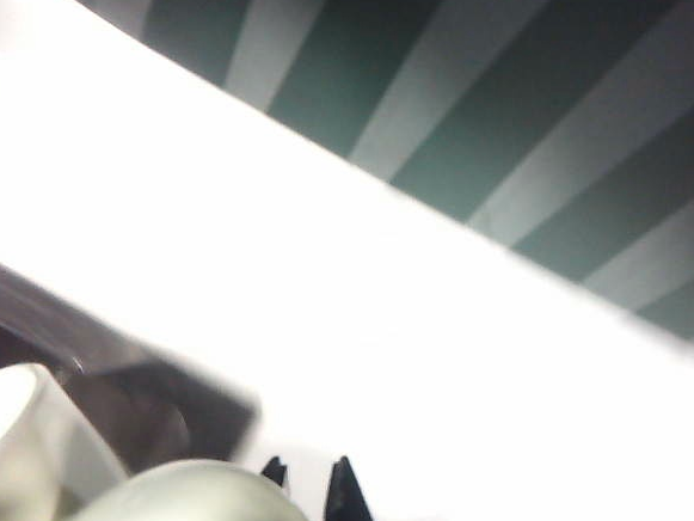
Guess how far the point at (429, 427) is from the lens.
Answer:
approx. 29.0 cm
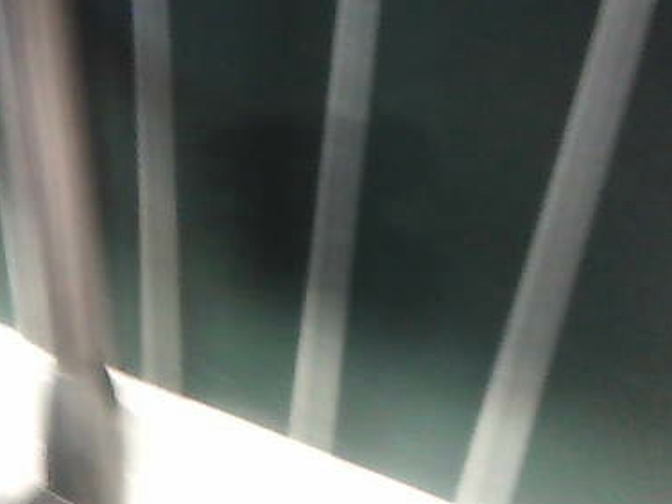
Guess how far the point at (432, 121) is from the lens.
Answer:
approx. 26.6 cm
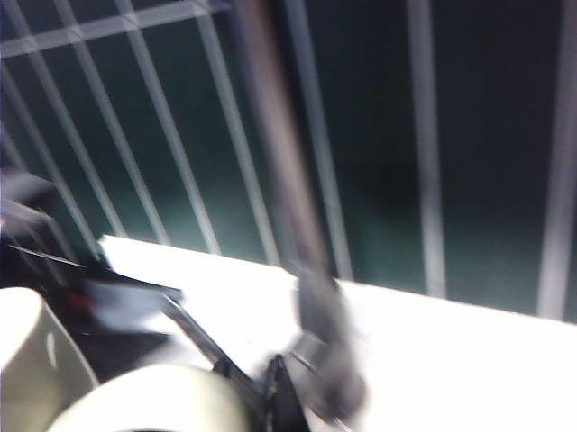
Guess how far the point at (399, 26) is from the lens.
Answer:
approx. 24.2 cm
